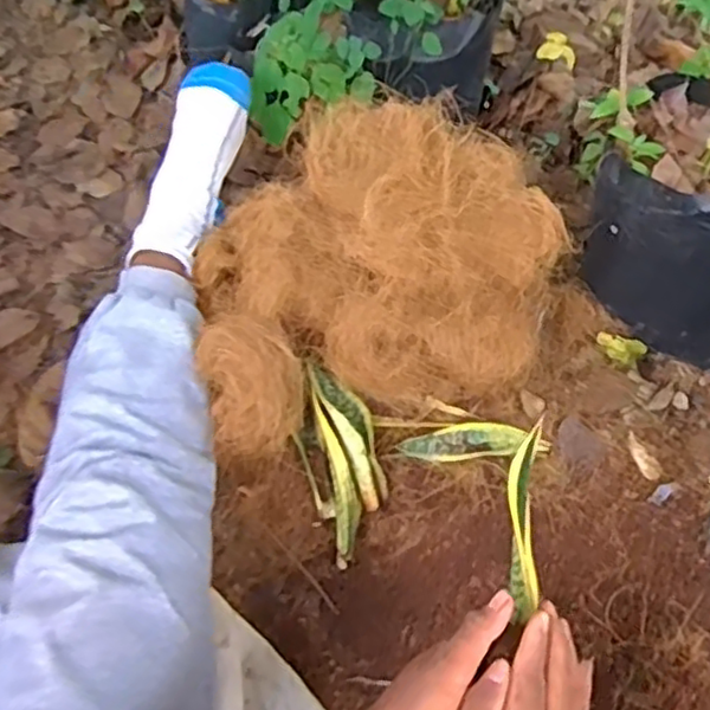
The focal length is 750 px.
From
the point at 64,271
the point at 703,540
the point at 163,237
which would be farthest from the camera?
the point at 64,271

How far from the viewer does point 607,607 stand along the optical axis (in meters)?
0.693

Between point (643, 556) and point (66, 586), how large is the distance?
517 millimetres

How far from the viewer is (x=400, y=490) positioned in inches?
29.12

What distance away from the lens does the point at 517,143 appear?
1.063 metres

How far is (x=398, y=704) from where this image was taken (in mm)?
447

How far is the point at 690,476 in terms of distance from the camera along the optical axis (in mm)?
763

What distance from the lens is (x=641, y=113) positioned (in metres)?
0.803

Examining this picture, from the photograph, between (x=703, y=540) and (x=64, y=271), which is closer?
(x=703, y=540)

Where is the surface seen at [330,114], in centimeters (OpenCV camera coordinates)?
(-2.7, -26.5, 82.6)

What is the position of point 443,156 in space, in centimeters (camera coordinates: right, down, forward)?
(8.4, -18.8, 71.1)

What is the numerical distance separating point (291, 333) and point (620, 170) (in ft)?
1.199

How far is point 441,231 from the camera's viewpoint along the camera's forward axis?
2.383ft

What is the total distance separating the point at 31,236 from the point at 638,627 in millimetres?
823

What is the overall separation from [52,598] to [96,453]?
12.4 centimetres

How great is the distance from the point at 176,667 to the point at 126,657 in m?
0.040

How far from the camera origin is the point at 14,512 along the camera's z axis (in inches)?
29.09

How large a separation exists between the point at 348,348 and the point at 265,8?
62.5 cm

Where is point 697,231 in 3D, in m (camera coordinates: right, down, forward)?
(0.318, -0.115, 0.697)

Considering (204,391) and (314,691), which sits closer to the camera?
(314,691)

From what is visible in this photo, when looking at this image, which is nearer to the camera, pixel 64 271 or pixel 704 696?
pixel 704 696

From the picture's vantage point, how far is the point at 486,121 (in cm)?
107.9

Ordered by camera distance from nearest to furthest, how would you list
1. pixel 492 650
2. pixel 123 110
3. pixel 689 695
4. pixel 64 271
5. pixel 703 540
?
pixel 492 650
pixel 689 695
pixel 703 540
pixel 64 271
pixel 123 110
